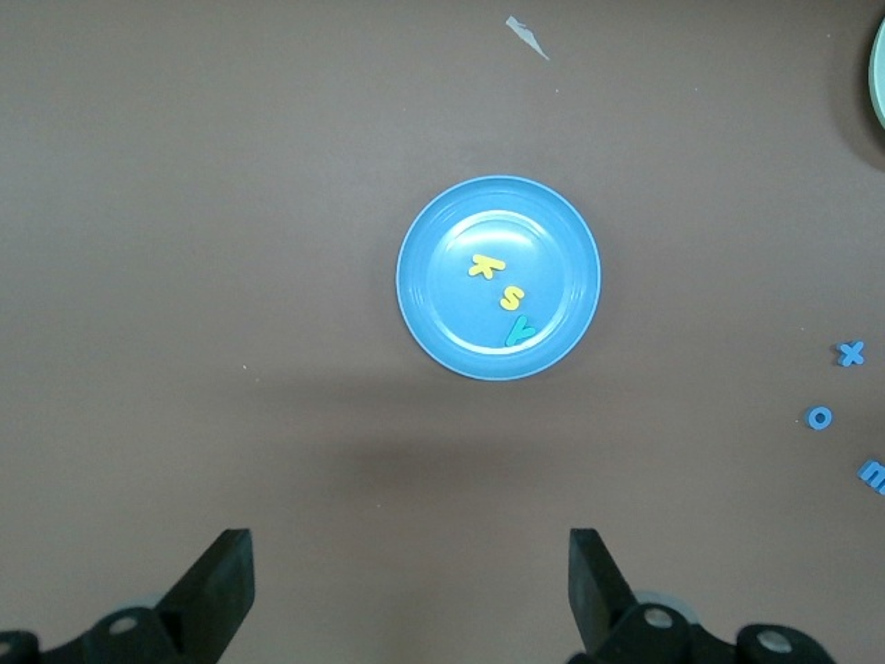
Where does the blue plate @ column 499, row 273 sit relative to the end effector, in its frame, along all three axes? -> 0.063 m to the right / 0.094 m up / 0.381 m forward
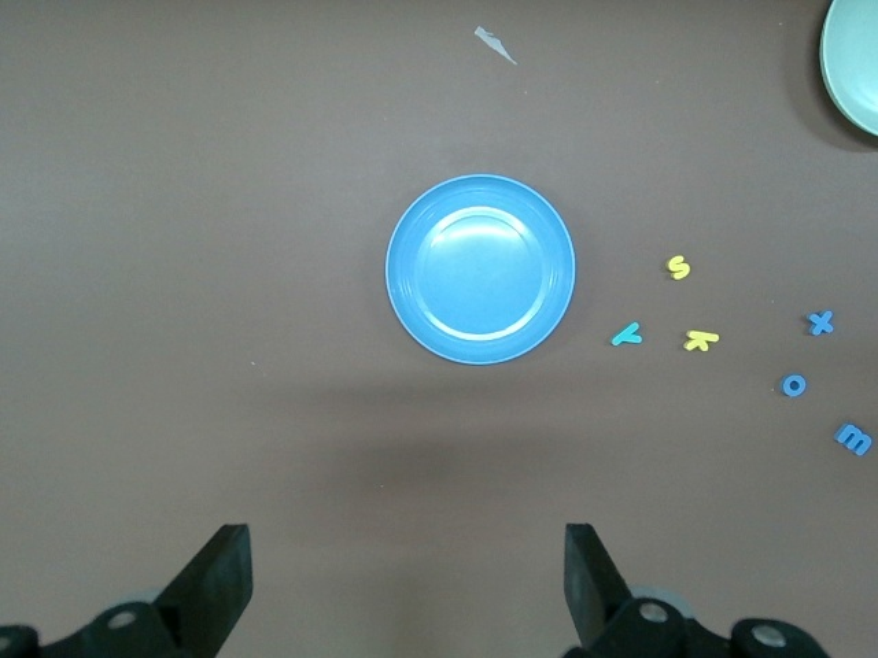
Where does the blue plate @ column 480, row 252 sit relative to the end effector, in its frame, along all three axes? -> 0.050 m to the right / 0.114 m up / 0.418 m forward
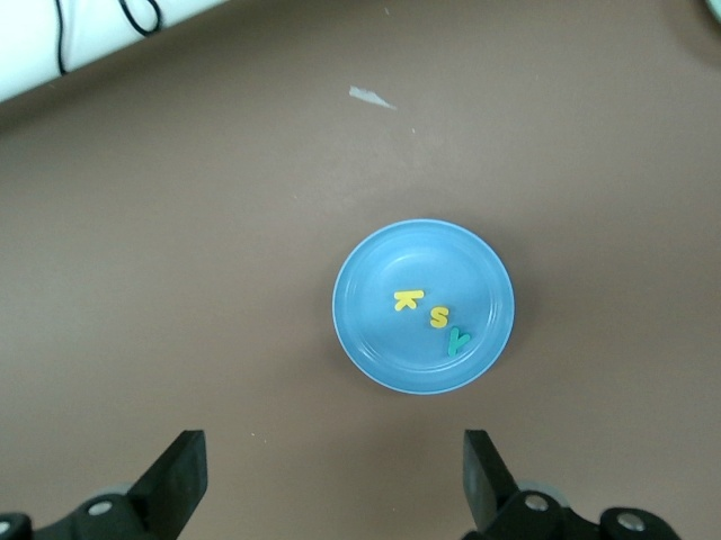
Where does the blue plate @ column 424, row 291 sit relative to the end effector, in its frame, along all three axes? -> 0.077 m to the right / 0.014 m up / 0.332 m forward
